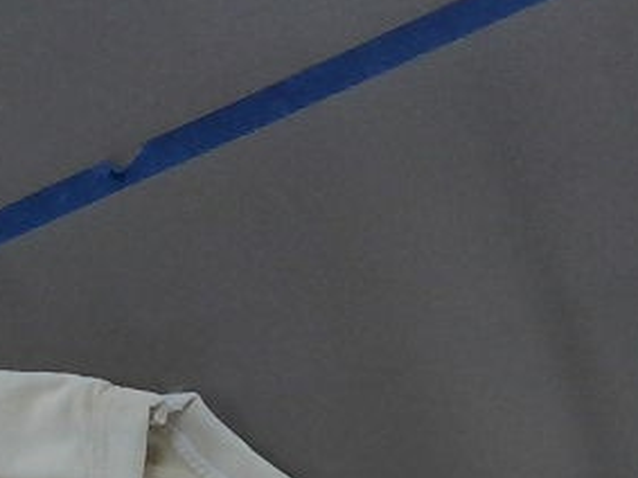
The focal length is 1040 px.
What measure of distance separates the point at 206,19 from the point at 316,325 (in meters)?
0.094

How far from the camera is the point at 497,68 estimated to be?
296 mm

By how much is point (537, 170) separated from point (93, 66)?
13.1cm

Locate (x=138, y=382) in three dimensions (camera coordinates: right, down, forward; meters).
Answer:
(-0.053, 0.042, 0.300)

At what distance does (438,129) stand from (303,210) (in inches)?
1.71

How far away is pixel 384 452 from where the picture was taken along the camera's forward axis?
29.2 cm

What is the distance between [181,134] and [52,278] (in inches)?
2.25

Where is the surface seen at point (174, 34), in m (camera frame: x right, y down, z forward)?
(-0.042, -0.059, 0.307)

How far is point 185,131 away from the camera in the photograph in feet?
0.998

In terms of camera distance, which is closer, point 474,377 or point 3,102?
point 474,377

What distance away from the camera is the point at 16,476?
0.299 meters

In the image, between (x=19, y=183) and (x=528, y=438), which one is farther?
(x=19, y=183)

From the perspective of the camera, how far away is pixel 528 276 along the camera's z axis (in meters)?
0.291

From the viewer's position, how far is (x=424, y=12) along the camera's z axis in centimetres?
29.9

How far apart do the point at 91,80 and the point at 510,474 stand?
0.544 feet

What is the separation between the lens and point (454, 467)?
0.951ft

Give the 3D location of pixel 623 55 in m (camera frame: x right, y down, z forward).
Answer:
(0.081, -0.049, 0.292)

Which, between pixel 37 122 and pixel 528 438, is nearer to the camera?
pixel 528 438

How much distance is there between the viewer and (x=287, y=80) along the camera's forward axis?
0.302m

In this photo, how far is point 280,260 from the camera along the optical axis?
0.979 feet

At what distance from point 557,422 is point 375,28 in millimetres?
120
